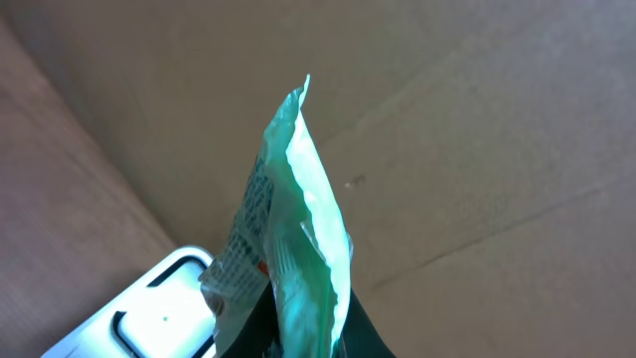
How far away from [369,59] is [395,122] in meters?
0.055

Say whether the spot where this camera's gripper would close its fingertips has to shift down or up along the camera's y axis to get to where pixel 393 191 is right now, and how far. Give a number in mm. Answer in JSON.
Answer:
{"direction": "up", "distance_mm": 23}

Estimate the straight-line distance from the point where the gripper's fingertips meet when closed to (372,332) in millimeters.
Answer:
34

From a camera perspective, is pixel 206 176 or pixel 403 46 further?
pixel 206 176

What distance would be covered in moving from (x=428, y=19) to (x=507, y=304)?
0.805 feet

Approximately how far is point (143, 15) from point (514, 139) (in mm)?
355

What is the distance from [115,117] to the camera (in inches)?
14.47

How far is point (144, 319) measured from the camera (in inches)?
9.33

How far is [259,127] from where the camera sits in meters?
0.308

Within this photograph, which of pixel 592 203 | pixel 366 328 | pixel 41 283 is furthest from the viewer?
pixel 41 283

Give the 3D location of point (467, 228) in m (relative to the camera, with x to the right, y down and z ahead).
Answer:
(0.128, 0.042, 0.270)

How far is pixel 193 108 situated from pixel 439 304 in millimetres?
307

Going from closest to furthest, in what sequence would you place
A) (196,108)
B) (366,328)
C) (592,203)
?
(366,328), (592,203), (196,108)

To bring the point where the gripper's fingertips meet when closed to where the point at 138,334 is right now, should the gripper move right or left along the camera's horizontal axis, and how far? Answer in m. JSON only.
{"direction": "left", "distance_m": 0.128}

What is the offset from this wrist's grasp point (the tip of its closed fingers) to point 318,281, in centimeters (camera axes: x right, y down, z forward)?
(0.1, -1.3, -2.8)

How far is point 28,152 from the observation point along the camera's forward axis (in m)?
0.303

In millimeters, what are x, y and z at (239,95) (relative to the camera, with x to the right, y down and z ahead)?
(-71, -78, 306)

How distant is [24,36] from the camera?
14.29 inches

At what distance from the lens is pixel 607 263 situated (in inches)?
9.58

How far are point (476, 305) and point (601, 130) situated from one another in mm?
171

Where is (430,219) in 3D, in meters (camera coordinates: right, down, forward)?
(0.100, 0.036, 0.279)

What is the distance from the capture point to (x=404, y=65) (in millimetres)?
249

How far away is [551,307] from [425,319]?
10.4 cm

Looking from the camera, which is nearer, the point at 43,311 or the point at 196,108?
the point at 43,311

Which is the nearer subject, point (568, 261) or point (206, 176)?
point (568, 261)

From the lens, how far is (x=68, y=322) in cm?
25.9

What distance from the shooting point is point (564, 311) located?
0.867 ft
